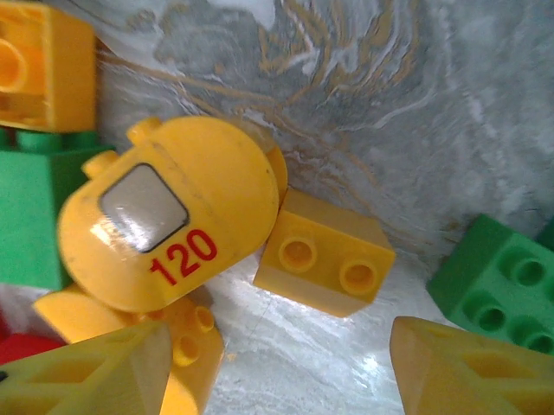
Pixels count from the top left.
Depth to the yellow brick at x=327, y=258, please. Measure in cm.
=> 8.5 cm or so.
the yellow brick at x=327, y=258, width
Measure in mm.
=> I'd estimate 31 mm.
